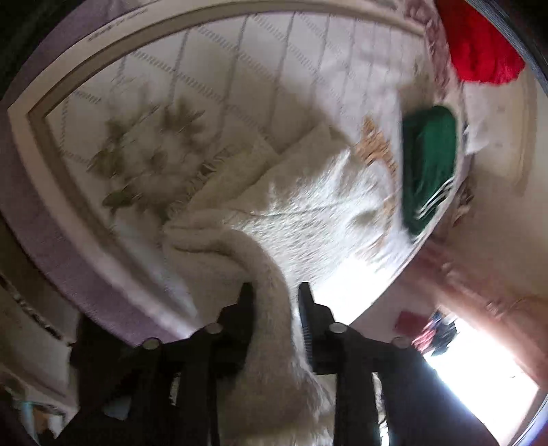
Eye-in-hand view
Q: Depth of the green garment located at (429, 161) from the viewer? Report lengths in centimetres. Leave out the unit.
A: 38.6
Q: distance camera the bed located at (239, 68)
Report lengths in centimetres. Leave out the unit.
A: 15.8
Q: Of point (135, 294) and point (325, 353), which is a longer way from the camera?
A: point (135, 294)
